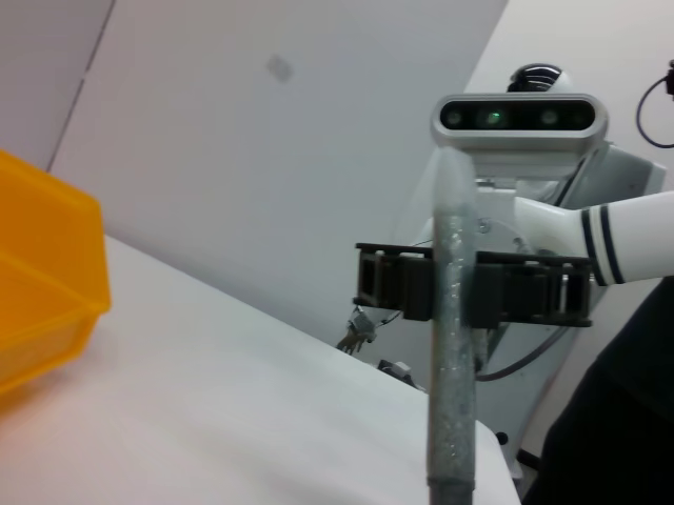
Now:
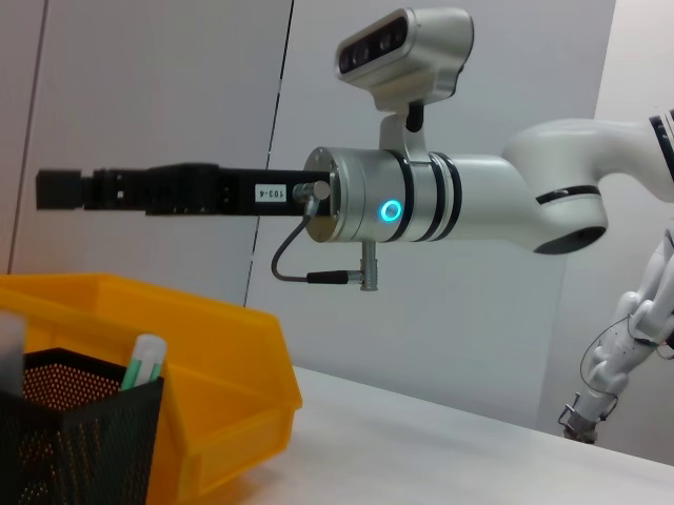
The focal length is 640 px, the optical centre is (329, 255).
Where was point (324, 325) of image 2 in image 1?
[149, 198]
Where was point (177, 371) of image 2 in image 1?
out of view
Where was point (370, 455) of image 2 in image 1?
[173, 362]
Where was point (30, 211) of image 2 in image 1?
out of view
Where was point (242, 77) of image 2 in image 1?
out of view
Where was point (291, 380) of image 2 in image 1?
[102, 278]
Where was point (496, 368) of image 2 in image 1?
[318, 284]
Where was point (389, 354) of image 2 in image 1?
[213, 245]
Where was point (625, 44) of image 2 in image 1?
out of view
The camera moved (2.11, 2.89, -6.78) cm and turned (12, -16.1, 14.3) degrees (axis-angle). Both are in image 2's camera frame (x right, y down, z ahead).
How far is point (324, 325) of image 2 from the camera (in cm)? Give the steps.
Same point in image 1: (149, 198)
Lens distortion: small
Without the rotation = (149, 198) rotated by (-12, 16.1, -14.3) degrees = (340, 355)
Disparity in y = 355 - 325 = 30 px
Pixels from centre = 355 - 255 = 100 px
Depth = (focal length · move down - pixels from centre · move ahead) / disparity = (640 · 2.89 - 100 · (-6.78)) / 30 = (1849.6 - (-678)) / 30 = 2527.6 / 30 = 84.3 cm
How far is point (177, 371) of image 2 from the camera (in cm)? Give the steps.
Same point in image 1: out of view, so can't triangulate
Depth by eye ≈ 52.6 cm
